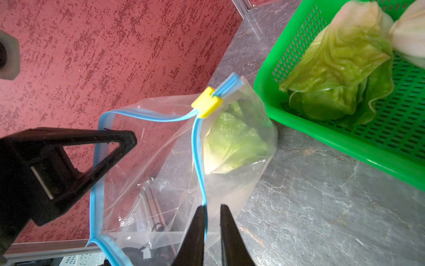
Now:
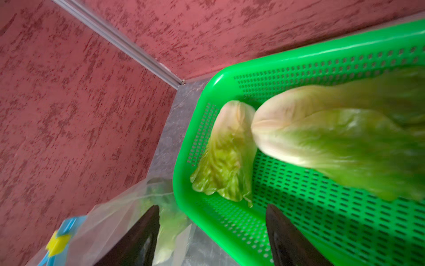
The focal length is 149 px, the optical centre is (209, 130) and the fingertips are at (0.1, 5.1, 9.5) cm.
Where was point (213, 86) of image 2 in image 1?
out of view
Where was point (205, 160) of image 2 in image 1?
[313, 61]
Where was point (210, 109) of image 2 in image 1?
[314, 15]
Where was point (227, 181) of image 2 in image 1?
[352, 80]
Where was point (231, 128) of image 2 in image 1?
[360, 25]
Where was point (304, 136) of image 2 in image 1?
out of view
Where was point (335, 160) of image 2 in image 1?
out of view
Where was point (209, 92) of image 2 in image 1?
out of view
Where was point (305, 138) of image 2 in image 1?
out of view
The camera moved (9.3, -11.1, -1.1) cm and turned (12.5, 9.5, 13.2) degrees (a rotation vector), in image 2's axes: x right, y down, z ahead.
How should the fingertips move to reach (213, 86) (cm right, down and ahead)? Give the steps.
Same point in image 1: out of view, so can't triangulate
Estimated depth ≈ 32.1 cm
Right of the camera ≈ 0.7 cm
Down from the camera ≈ -8.8 cm
Offset = (right, down, depth) − fingertips = (0.7, -8.8, 32.1) − (0.1, 5.1, 9.5) = (0.6, -13.9, 22.6) cm
Would the fingertips close on that exact spot? no
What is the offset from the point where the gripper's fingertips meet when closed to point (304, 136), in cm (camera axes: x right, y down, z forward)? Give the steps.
Same point in image 1: out of view, so can't triangulate
Estimated depth ≈ 17.5 cm
Right of the camera = (x − centre x) × depth / focal length = (304 − 209) × 17.5 / 149 = 11.2 cm
Down from the camera = (y − centre y) × depth / focal length = (136 − 130) × 17.5 / 149 = 0.7 cm
Offset = (right, down, depth) − fingertips = (11.2, 0.7, 17.5) − (0.1, 5.1, 9.5) = (11.1, -4.4, 8.0) cm
Would the fingertips close on that exact spot? no
